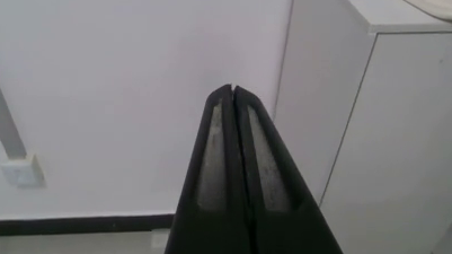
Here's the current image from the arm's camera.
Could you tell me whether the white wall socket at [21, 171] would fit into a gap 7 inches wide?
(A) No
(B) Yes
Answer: B
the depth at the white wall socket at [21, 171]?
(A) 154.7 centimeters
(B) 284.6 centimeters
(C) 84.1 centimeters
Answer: C
